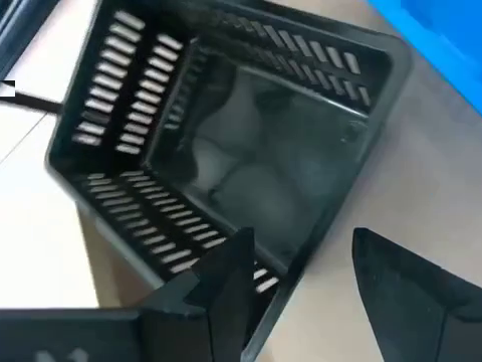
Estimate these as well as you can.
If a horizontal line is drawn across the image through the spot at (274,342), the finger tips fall above it.
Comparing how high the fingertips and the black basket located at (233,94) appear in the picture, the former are lower.
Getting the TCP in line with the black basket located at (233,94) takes 0.033 metres left and 0.041 metres up.
